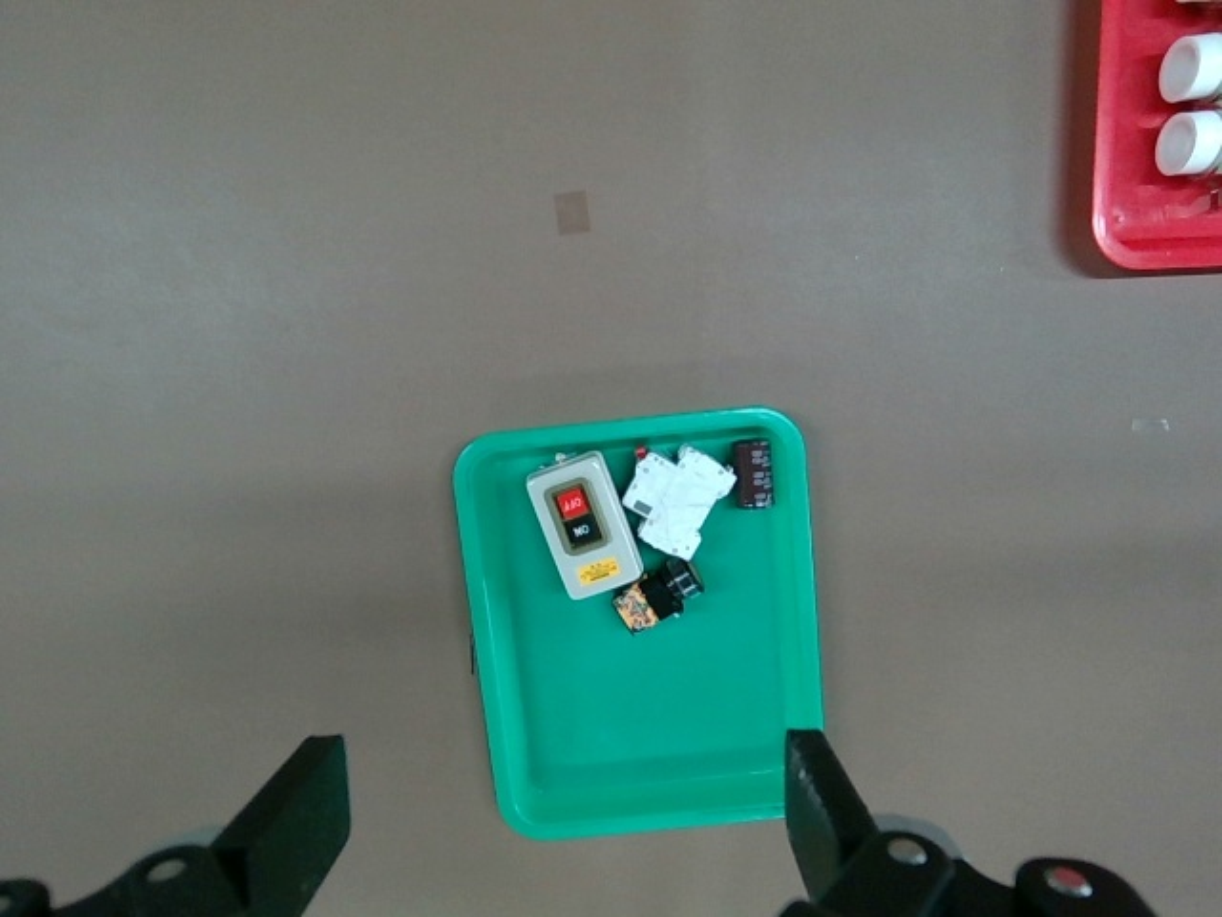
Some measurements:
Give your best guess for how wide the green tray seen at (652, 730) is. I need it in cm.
26.2

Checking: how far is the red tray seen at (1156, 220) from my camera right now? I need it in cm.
55.3

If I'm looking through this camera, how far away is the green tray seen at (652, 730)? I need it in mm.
610

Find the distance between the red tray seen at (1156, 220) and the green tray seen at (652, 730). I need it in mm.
555

